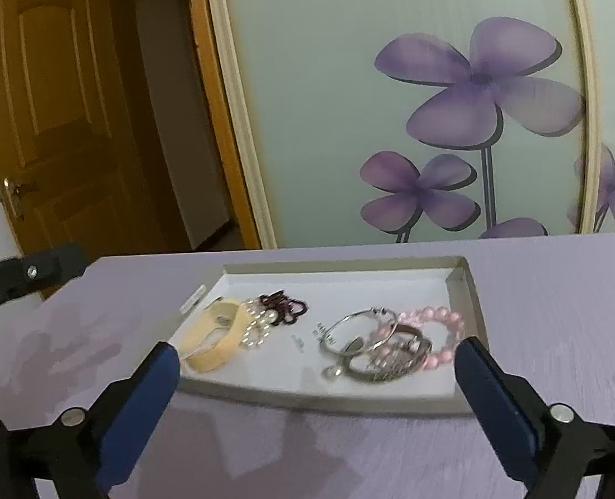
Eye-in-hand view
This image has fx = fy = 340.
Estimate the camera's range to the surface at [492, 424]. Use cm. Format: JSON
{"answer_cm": 7.7}

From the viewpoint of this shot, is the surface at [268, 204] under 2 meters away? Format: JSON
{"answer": true}

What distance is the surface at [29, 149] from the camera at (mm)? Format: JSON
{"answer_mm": 996}

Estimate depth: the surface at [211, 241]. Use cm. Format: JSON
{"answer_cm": 249.9}

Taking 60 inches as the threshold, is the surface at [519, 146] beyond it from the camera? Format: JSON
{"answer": false}

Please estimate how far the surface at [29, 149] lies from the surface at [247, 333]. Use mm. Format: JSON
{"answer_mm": 1341}

